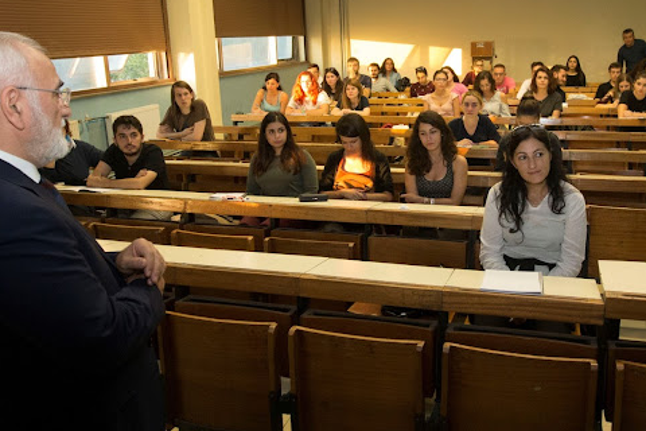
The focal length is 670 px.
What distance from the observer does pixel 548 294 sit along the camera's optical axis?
2.01m

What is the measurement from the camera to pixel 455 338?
79.7 inches

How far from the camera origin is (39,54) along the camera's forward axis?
4.15 feet

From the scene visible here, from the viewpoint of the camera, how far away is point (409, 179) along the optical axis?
4.05 meters

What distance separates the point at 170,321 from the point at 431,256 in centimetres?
124

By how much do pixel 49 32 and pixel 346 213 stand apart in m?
5.14

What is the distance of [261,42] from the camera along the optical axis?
1259 centimetres

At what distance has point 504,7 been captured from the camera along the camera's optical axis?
44.2ft

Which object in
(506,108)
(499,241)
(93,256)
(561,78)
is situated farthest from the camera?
(561,78)

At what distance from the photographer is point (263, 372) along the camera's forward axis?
7.06 ft

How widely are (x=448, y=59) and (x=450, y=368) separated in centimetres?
1290

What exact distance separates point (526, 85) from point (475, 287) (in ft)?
25.8

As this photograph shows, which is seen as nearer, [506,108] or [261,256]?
[261,256]

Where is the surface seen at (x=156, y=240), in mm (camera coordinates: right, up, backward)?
(-837, -127, -3427)

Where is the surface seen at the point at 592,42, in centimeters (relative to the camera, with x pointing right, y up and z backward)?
(527, 338, -1313)

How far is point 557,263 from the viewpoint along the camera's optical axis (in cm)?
275

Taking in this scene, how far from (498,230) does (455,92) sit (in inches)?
255

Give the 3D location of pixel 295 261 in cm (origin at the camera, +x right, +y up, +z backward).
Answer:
(-10, -17, -243)

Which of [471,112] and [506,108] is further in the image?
[506,108]

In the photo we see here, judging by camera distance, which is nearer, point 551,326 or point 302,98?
point 551,326

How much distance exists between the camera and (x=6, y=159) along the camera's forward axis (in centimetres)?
121

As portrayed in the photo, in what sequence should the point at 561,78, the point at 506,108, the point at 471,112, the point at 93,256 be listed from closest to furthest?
the point at 93,256 < the point at 471,112 < the point at 506,108 < the point at 561,78

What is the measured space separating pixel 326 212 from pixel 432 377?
1.42 meters
